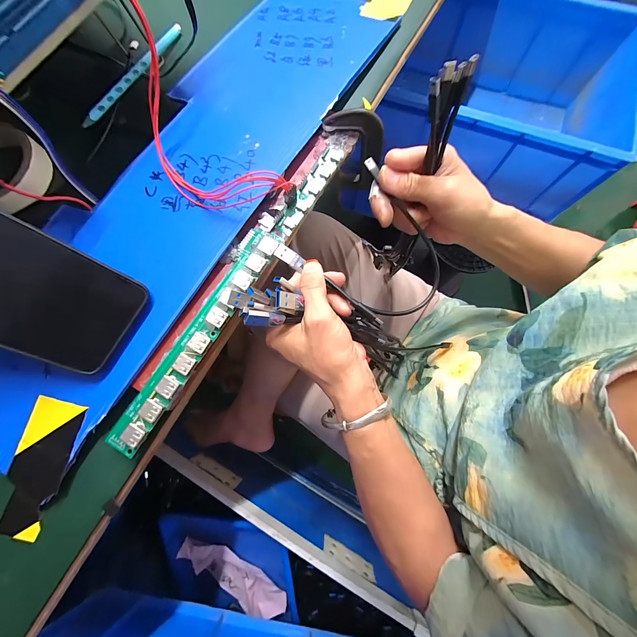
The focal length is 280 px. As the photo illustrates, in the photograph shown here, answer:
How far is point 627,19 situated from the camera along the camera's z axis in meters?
0.525

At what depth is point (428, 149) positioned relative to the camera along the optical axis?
0.700 feet

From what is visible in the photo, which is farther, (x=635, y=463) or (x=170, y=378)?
(x=170, y=378)

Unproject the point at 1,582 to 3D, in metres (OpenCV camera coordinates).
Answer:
(-0.221, 0.184, 0.195)

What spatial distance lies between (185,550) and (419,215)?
26.81 inches

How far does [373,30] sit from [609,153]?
40.0 centimetres

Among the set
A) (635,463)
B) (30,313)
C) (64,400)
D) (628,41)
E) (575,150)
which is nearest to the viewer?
(635,463)

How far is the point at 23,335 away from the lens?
0.616ft

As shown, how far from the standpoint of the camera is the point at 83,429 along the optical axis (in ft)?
0.680

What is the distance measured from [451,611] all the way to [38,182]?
48.3 centimetres

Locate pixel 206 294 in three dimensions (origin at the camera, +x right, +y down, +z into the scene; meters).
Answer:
(-0.094, -0.020, 0.234)

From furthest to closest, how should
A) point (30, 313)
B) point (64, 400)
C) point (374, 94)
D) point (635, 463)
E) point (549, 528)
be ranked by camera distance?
1. point (374, 94)
2. point (64, 400)
3. point (30, 313)
4. point (549, 528)
5. point (635, 463)

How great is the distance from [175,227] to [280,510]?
1.514 ft

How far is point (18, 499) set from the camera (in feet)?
0.671

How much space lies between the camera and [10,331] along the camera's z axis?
0.185 metres

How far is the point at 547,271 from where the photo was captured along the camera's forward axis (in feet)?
0.915

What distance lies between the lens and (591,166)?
1.456 feet

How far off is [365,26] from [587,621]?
0.501 m

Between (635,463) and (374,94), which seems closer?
(635,463)

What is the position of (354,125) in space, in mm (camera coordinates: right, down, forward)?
(33, -180, 260)

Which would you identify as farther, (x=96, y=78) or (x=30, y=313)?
(x=96, y=78)

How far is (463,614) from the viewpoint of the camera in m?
0.183

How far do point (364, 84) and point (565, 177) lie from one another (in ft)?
1.357
